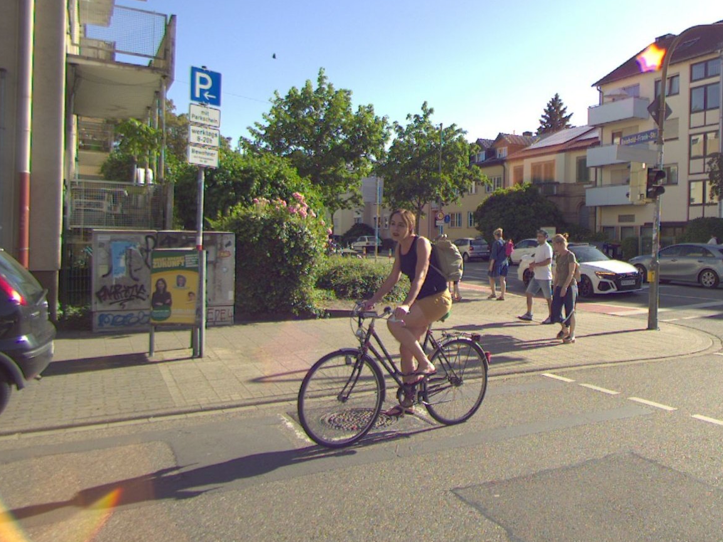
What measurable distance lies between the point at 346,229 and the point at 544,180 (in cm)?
3566

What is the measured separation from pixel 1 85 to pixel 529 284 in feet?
28.8

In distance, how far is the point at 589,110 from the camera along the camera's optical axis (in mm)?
41075

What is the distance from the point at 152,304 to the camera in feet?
25.6

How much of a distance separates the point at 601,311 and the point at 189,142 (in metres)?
9.13

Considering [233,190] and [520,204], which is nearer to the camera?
[233,190]

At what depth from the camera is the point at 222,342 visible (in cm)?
848

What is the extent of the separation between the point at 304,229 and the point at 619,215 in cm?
3554

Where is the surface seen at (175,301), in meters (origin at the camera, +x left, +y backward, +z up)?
(2.21, -7.82, -0.34)

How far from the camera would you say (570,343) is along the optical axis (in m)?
8.75

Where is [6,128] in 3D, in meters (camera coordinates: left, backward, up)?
(4.81, -9.07, 1.91)

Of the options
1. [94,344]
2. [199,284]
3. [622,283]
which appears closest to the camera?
[94,344]

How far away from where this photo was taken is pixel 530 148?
4965cm

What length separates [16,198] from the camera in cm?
907

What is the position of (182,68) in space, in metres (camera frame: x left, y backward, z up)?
(2.12, -7.59, 2.33)

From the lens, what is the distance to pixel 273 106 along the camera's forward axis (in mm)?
32824

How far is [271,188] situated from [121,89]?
137 inches

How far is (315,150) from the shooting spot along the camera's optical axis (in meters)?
35.1

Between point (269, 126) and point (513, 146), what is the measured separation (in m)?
29.2

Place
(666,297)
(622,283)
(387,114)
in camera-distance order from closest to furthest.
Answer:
(666,297)
(622,283)
(387,114)

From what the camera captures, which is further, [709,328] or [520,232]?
[520,232]

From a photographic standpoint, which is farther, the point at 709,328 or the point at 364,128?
the point at 364,128

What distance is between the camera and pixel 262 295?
10.5m
